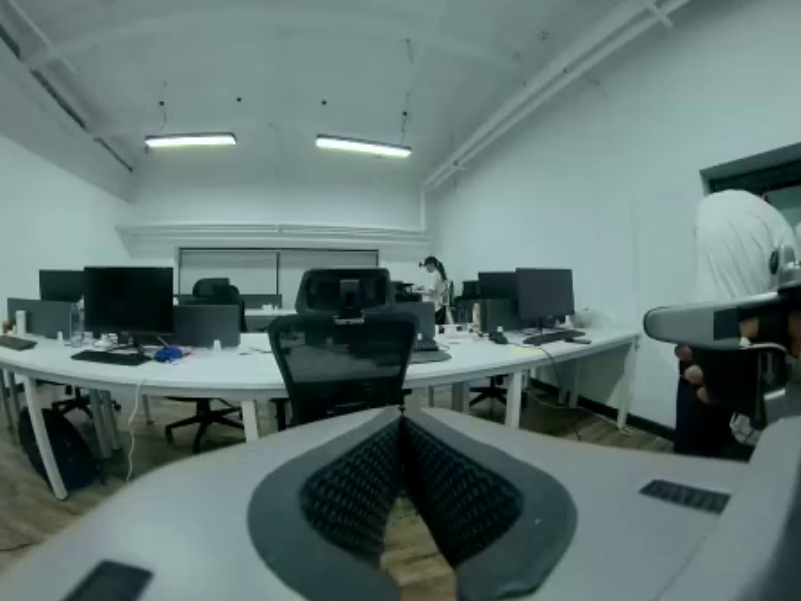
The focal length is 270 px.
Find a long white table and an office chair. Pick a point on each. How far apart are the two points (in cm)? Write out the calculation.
Long white table: at (168, 373), depth ≈ 86.4 cm
Office chair: at (345, 361), depth ≈ 90.0 cm
Difference in the image plane ≈ 76.1 cm
Depth difference = 90.0 - 86.4 = 3.6 cm
Straight-line distance = √(difference in the image plane² + depth difference²) = √(76.1² + 3.6²) = 76.2 cm
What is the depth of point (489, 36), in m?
2.044
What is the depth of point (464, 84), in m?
2.811
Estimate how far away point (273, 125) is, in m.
3.352
